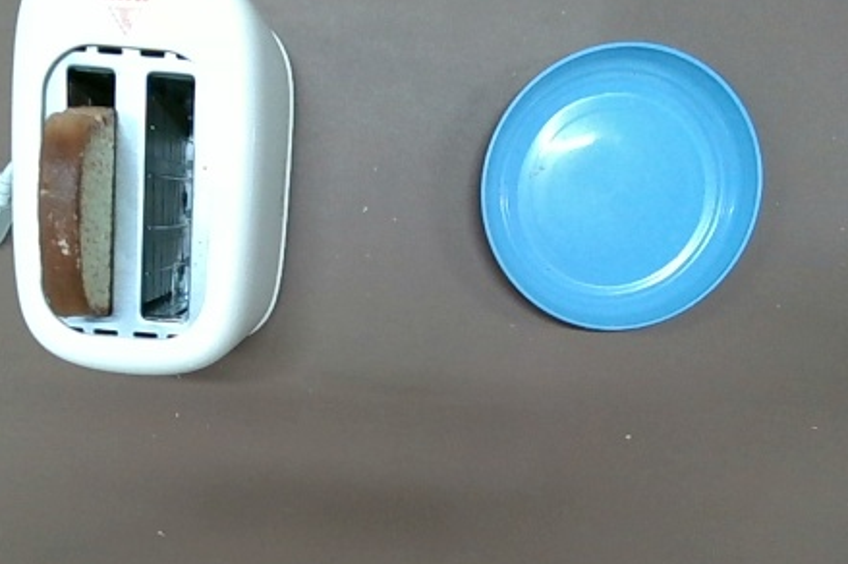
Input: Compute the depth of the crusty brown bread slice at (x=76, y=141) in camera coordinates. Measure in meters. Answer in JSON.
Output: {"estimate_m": 0.344}
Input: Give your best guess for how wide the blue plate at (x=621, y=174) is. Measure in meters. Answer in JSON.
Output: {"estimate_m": 0.195}
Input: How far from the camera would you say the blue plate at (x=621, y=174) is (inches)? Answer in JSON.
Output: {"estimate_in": 21.2}
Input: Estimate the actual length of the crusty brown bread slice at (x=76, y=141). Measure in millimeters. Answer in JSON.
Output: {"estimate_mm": 98}
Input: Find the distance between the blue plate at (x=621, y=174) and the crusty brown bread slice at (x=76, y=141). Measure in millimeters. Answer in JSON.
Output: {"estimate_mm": 375}
